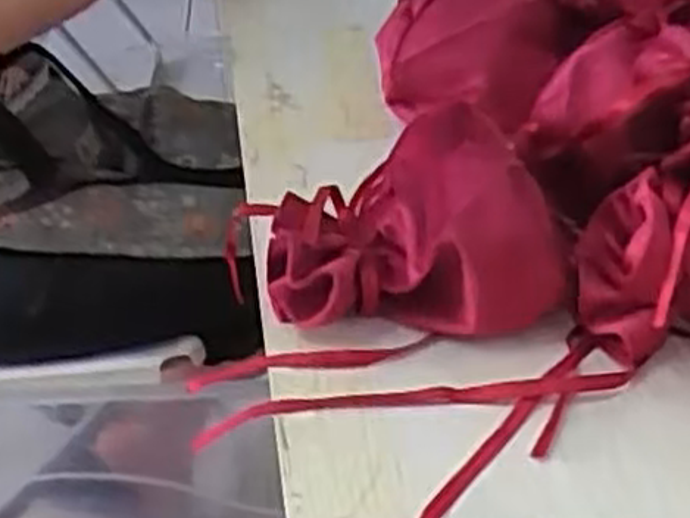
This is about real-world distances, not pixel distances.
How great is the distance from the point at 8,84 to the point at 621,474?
73.7 cm

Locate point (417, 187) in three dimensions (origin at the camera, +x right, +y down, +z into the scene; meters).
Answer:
(0.030, -0.030, 0.459)

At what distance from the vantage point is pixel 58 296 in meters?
0.946

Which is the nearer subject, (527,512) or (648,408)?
(527,512)

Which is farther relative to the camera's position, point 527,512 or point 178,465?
point 178,465

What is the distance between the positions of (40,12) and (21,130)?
0.246 metres

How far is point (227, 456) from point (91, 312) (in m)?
0.174

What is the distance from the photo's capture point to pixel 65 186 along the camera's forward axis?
951mm

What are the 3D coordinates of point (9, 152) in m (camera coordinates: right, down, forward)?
(-0.294, -0.093, 0.935)

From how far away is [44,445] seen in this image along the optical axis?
97.8cm

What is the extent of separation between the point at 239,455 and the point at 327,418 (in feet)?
1.764

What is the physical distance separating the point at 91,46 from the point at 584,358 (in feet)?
8.169

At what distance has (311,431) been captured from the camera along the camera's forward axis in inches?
16.73

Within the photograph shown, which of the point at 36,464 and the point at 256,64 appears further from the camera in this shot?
the point at 36,464

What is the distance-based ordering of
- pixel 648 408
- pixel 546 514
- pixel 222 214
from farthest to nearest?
pixel 222 214, pixel 648 408, pixel 546 514

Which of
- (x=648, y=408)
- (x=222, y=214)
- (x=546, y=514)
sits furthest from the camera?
(x=222, y=214)

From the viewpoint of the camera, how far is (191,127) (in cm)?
113.7

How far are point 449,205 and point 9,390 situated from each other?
62.8 cm

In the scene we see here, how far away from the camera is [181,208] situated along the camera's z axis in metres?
0.965

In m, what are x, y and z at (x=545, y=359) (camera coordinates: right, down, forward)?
(0.081, 0.041, 0.448)

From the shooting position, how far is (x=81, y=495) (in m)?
1.090

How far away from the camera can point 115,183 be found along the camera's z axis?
0.999 meters

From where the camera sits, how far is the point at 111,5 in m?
2.616
